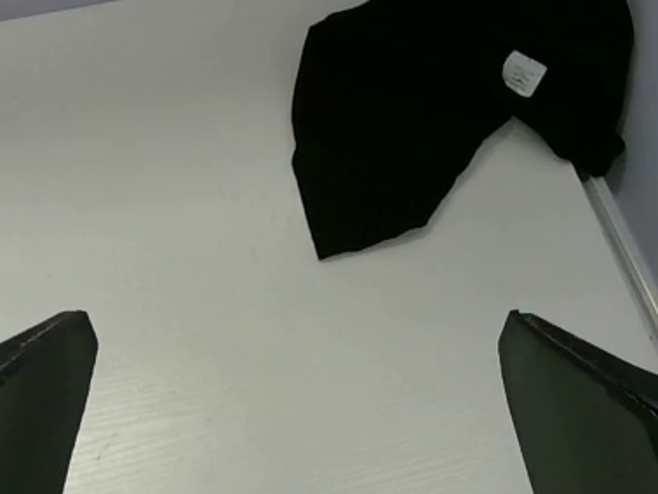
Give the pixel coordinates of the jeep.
I can't find the jeep in this picture.
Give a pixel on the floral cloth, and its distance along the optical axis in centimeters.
The camera can't see the floral cloth from here.
